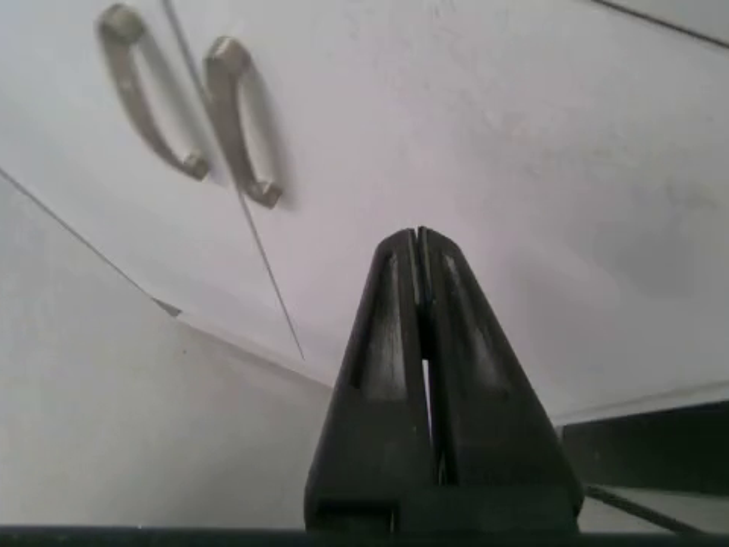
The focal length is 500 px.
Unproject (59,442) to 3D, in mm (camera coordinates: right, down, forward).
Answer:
(-525, 293, 866)

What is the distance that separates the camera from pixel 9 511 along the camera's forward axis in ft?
2.75

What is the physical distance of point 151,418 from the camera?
88.3cm

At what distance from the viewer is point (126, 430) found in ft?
2.87

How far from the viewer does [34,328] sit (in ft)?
3.10

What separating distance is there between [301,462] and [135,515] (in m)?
0.28

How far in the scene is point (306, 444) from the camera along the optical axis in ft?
2.85

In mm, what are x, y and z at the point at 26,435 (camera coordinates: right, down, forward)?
(-586, 281, 871)

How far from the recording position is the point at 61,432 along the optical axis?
87.0 cm

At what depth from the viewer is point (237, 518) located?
82.8 centimetres

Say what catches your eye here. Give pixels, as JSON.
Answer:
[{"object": "handles", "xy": [140, 110]}]

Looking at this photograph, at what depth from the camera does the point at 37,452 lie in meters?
0.86
